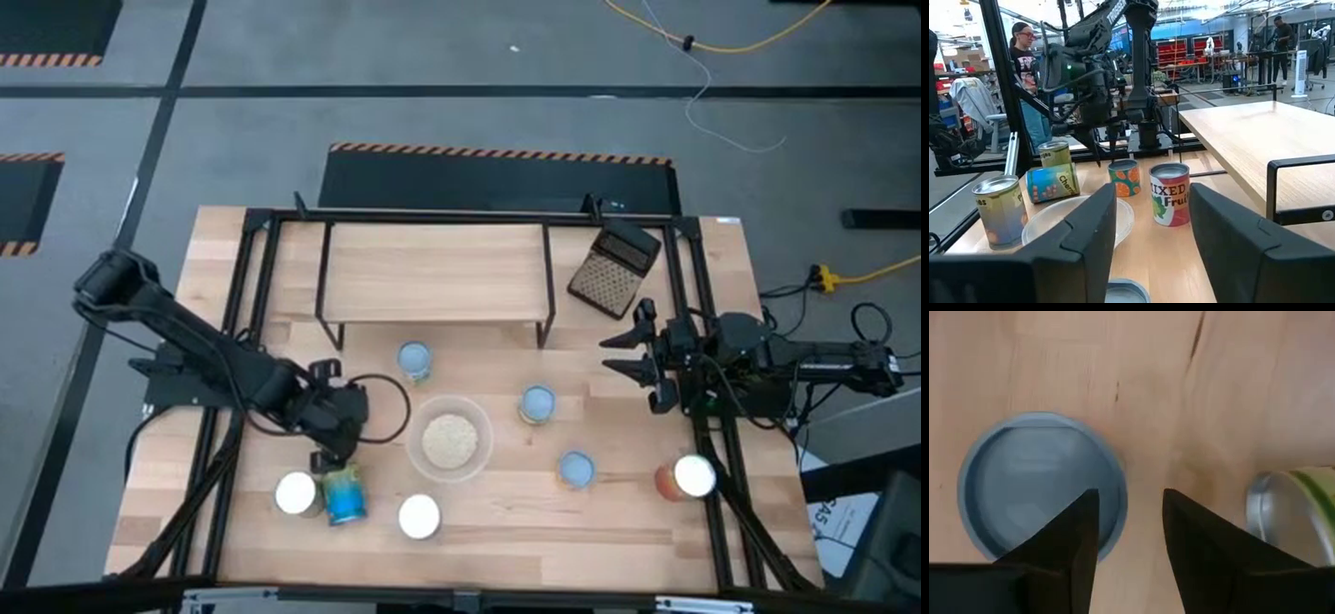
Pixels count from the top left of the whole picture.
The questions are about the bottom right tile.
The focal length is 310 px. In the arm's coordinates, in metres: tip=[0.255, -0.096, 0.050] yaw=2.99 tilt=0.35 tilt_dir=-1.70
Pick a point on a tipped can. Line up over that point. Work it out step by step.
Tipped can: pixel (1325, 514)
Where the gripper would land: (1122, 484)
Gap right in the image: about 0.071 m
Gap up in the image: about -0.005 m
Image right, in the arm's axes = (cos(yaw), sin(yaw)) = (cos(2.99), sin(2.99)) = (-0.989, 0.151)
Image up, in the arm's axes = (-sin(yaw), cos(yaw)) = (-0.151, -0.989)
Move = gap right * image right + gap up * image up = 0.071 * (-0.989, 0.151) + (-0.005) * (-0.151, -0.989) = (-0.069, 0.016) m
Target = tip + move = (0.255, -0.096) + (-0.069, 0.016) = (0.186, -0.080) m
Distance to move = sqrt((-0.069)^2 + 0.016^2) = 0.071 m
Lined up before moving (within 0.02 m)? 0.071 >= 0.02, so no
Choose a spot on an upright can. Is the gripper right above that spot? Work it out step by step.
Upright can: pixel (1041, 490)
Where the gripper would land: (1122, 484)
Gap right in the image: about -0.043 m
Gap up in the image: about -0.004 m
Image right, in the arm's axes = (cos(yaw), sin(yaw)) = (cos(2.99), sin(2.99)) = (-0.989, 0.151)
Image up, in the arm's axes = (-sin(yaw), cos(yaw)) = (-0.151, -0.989)
Move = gap right * image right + gap up * image up = -0.043 * (-0.989, 0.151) + (-0.004) * (-0.151, -0.989) = (0.043, -0.003) m
Target = tip + move = (0.255, -0.096) + (0.043, -0.003) = (0.298, -0.099) m
Distance to move = sqrt(0.043^2 + (-0.003)^2) = 0.043 m
Lined up (within 0.02 m)? 0.043 >= 0.02, so no
